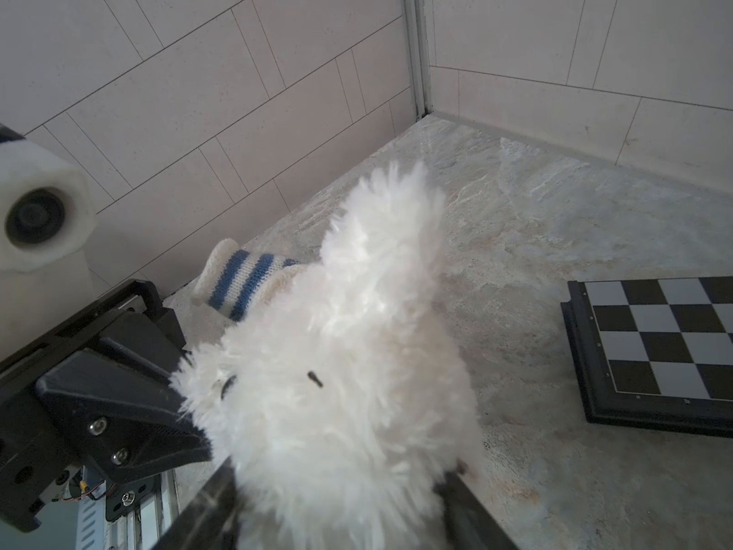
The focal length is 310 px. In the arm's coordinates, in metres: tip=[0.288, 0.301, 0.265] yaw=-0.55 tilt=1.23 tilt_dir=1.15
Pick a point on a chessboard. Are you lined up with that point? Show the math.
Chessboard: pixel (678, 344)
Spot straight below the gripper: (323, 473)
Offset right in the picture: about 0.246 m
Offset up in the picture: about 0.121 m
Picture right, in the arm's axes = (cos(yaw), sin(yaw)) = (cos(-0.55), sin(-0.55)) = (0.853, -0.523)
Picture up, in the arm's axes = (-sin(yaw), cos(yaw)) = (0.523, 0.853)
Move = offset right * picture right + offset up * picture up = 0.246 * (0.853, -0.523) + 0.121 * (0.523, 0.853) = (0.273, -0.025) m
Target = tip + move = (0.288, 0.301) + (0.273, -0.025) = (0.561, 0.276) m
Length of the move = sqrt(0.273^2 + (-0.025)^2) = 0.274 m
Lined up (within 0.02 m)? 0.274 >= 0.02, so no
